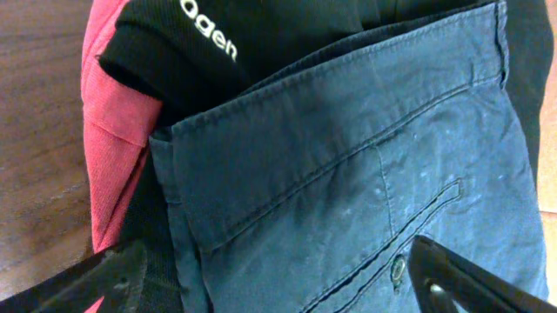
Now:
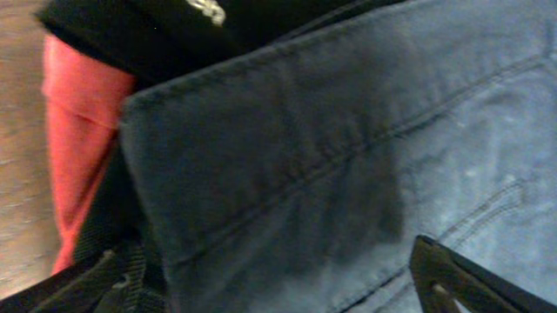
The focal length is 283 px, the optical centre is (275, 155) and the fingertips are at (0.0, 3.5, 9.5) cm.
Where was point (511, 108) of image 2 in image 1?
[448, 123]
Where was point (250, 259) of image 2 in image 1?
[264, 247]
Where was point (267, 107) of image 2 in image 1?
[277, 128]
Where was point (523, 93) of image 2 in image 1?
[456, 112]
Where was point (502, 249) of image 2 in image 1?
[447, 234]
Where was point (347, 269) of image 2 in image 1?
[337, 256]
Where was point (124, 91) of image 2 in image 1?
[154, 115]
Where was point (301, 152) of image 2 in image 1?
[301, 163]
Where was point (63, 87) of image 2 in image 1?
[102, 112]
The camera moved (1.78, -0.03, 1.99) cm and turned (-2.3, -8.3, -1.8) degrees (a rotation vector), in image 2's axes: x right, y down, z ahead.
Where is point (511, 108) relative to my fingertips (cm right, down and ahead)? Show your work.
In image 1: (448, 123)
Lens distortion: small
With the camera's turn undone = (448, 123) rotated by (2.3, 8.3, 1.8) degrees = (513, 114)
Parallax in y = 114 - 108 = 6 px, too small to triangulate
Estimated depth ≈ 13.8 cm
Right of the camera = (x - centre x) · depth / focal length = (511 - 275) · 13.8 / 283 = 11.5 cm
Down from the camera = (y - centre y) · depth / focal length = (108 - 155) · 13.8 / 283 = -2.3 cm
Offset = (right, down, depth) - fingertips = (11.5, -2.3, 13.8) - (0.0, 3.5, 9.5) = (11.5, -5.8, 4.3) cm
Between the fingers? no
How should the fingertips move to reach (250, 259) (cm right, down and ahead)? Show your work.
In image 1: (264, 247)
Lens distortion: small
With the camera's turn undone = (264, 247) rotated by (2.3, 8.3, 1.8) degrees = (302, 235)
Parallax in x = 302 - 250 = 52 px
Pixels from centre = 302 - 275 = 27 px
Depth = (focal length · move right - pixels from centre · move ahead) / parallax = (283 · 1.78 - 27 · 1.99) / 52 = (503.74 - 53.73) / 52 = 450.01 / 52 = 8.7 cm
Right of the camera = (x - centre x) · depth / focal length = (250 - 275) · 8.7 / 283 = -0.8 cm
Down from the camera = (y - centre y) · depth / focal length = (259 - 155) · 8.7 / 283 = 3.2 cm
Offset = (right, down, depth) - fingertips = (-0.8, 3.2, 8.7) - (0.0, 3.5, 9.5) = (-0.8, -0.3, -0.8) cm
Between the fingers? yes
